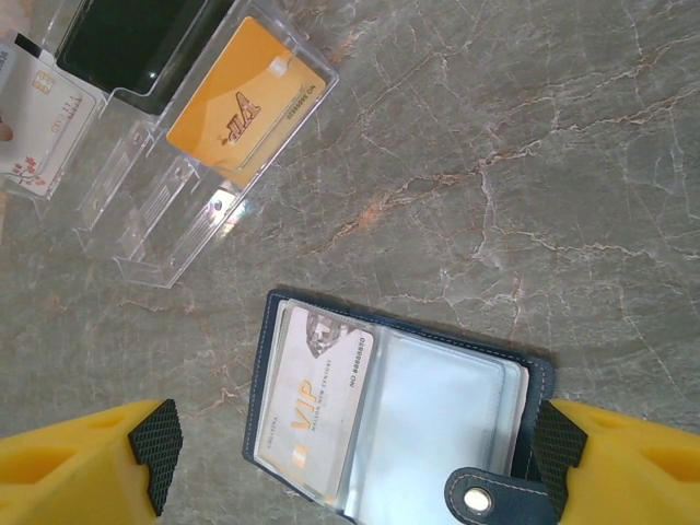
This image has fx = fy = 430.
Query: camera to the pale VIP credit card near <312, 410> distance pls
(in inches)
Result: ~9in
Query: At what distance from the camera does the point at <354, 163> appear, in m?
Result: ~0.23m
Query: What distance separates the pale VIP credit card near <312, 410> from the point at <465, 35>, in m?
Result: ~0.20m
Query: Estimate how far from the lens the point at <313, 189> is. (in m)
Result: ~0.25m
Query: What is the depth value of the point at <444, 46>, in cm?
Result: ~21cm
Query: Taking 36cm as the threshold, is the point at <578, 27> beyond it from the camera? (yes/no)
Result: no
